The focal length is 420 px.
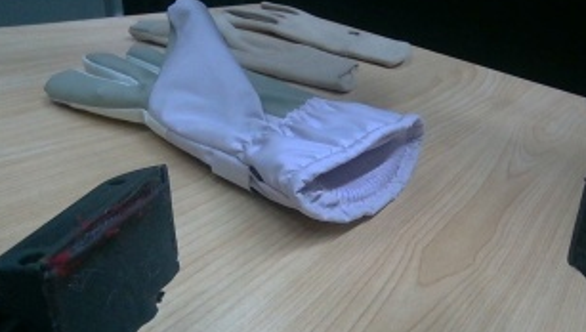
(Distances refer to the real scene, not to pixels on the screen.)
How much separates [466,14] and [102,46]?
1.467 feet

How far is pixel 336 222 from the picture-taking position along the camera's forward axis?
0.641ft

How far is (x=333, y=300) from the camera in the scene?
6.53 inches

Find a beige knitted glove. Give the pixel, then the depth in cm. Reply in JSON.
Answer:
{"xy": [312, 35], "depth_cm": 48.7}

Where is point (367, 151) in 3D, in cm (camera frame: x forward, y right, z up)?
(21.2, 3.9, 0.7)

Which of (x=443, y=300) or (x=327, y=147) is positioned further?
(x=327, y=147)

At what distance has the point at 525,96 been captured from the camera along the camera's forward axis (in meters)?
0.395

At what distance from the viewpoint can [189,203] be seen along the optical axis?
8.48 inches

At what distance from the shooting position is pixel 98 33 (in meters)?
0.455

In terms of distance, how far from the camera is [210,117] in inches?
9.25

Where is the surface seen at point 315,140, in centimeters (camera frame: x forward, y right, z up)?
(20.4, 1.2, 1.3)

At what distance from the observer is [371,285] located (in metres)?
0.173

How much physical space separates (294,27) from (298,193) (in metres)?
0.366

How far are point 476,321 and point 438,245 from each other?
0.149 ft

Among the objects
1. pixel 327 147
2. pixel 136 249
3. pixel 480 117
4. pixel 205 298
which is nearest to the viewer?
pixel 136 249

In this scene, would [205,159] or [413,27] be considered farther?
[413,27]

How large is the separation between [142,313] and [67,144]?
210mm

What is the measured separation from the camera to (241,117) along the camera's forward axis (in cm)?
23.3
